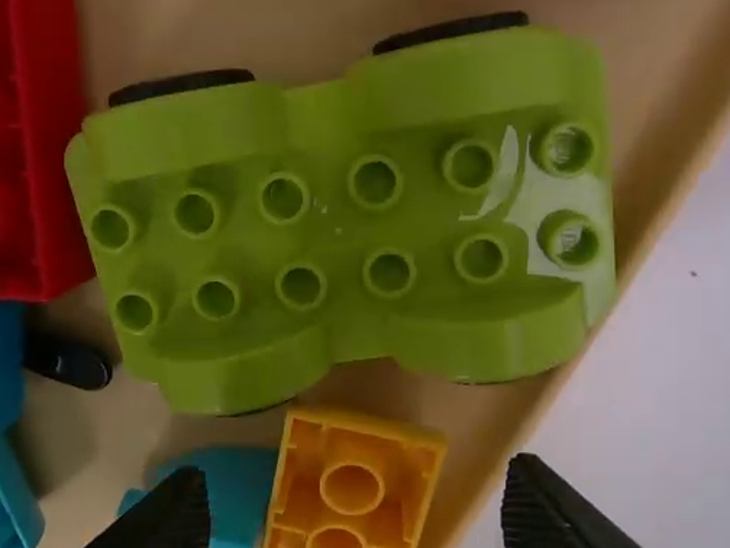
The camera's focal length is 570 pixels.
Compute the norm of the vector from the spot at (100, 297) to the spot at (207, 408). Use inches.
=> About 1.8 inches apart.
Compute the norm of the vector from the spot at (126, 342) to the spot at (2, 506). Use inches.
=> About 2.4 inches apart.
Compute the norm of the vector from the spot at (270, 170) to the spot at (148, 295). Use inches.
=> About 1.3 inches apart.
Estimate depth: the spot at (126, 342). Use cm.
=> Estimated at 10.9 centimetres.
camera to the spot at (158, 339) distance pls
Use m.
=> Around 0.106 metres.
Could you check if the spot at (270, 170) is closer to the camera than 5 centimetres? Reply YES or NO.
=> NO
